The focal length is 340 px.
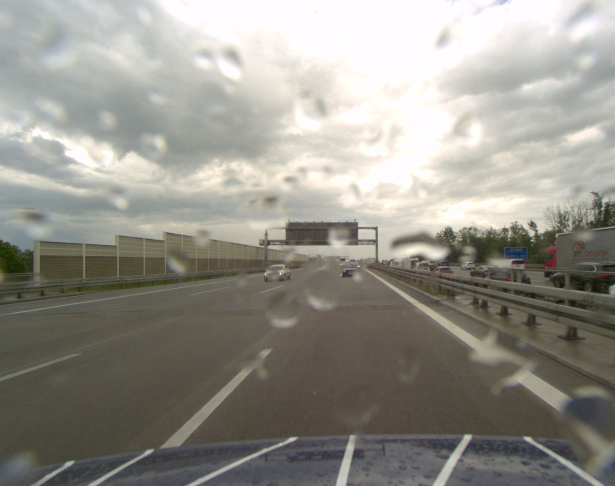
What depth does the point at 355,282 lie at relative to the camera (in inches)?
965

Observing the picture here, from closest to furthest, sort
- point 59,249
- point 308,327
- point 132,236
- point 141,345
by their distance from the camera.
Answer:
1. point 141,345
2. point 308,327
3. point 59,249
4. point 132,236

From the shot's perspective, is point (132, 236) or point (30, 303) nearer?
point (30, 303)

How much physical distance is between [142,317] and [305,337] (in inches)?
275

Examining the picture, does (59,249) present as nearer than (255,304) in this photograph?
No

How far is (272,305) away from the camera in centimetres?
1339

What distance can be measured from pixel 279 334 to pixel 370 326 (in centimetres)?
222

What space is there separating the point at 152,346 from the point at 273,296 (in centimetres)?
960

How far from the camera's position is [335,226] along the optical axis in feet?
262

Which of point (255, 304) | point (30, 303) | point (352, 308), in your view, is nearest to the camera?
point (352, 308)

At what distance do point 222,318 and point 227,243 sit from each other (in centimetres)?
5218

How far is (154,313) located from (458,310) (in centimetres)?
1038

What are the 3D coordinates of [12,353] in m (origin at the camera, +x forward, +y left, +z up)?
(7.70, 5.89, -2.29)

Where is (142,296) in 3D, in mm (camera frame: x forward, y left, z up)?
(20793, 9172, -3115)

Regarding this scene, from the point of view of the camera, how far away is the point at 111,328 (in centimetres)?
1029

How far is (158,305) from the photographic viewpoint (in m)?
15.8

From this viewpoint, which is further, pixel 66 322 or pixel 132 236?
pixel 132 236

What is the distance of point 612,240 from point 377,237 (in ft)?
192

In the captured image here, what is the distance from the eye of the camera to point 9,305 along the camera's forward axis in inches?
741

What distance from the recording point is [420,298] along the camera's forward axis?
13.2 meters

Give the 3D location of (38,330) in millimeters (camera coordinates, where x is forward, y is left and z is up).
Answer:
(10588, 7420, -2495)

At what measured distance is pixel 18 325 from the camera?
1158 cm

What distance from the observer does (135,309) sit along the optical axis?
14709mm
